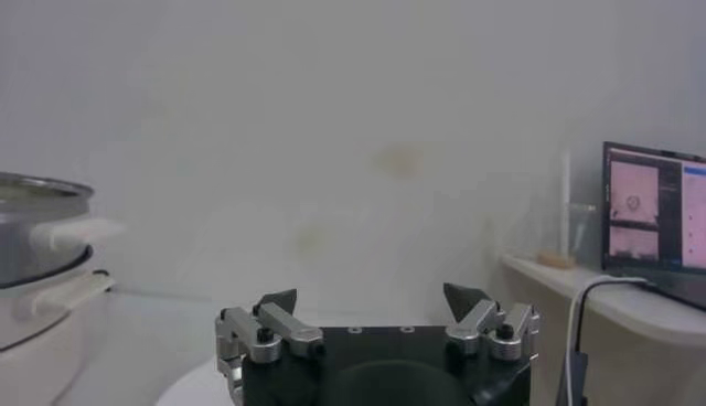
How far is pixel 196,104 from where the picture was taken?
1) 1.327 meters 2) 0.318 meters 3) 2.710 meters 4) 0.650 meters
4
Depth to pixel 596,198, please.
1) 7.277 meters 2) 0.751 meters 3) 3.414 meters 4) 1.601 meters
2
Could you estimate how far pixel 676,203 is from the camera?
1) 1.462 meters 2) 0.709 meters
2
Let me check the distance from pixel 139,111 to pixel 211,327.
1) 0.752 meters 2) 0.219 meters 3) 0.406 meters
3
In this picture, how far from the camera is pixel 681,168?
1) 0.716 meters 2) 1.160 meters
1
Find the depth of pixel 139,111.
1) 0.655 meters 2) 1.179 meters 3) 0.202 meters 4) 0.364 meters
1
